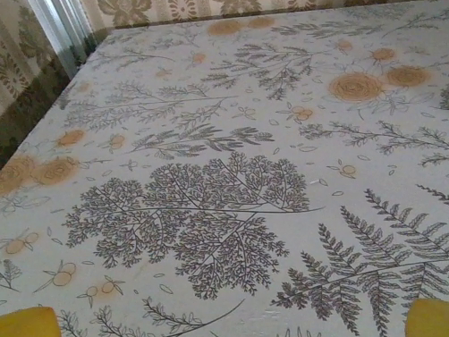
The distance from the camera to the sheet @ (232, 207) is 8.4 in.
The side-to-side move that centers the gripper on the sheet is 0.1 in to the right.
